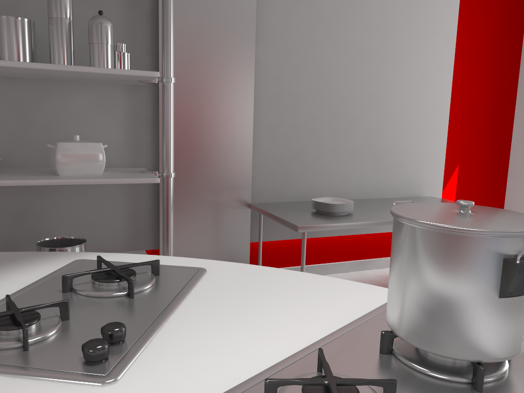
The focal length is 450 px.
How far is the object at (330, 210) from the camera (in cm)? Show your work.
Edges: (314, 209), (353, 209)
True size ≈ 24.3 cm
Size in the image = 353 − 314 = 39 px
Depth = focal length × true size ÷ size in the image = 450 × 24.3 ÷ 39 = 280.4 cm
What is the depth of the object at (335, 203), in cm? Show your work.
Edges: (312, 202), (353, 204)
True size ≈ 25.7 cm
Size in the image = √((353 − 312)² + (204 − 202)²) = 41 px
Depth = focal length × true size ÷ size in the image = 450 × 25.7 ÷ 41 = 282.1 cm
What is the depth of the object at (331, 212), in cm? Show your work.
Edges: (314, 209), (353, 209)
True size ≈ 24.1 cm
Size in the image = 353 − 314 = 39 px
Depth = focal length × true size ÷ size in the image = 450 × 24.1 ÷ 39 = 278.1 cm
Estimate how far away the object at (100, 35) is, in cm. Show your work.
Edges: (100, 10), (102, 67)
True size ≈ 27.3 cm
Size in the image = √((102 − 100)² + (67 − 10)²) = 57 px
Depth = focal length × true size ÷ size in the image = 450 × 27.3 ÷ 57 = 215.5 cm
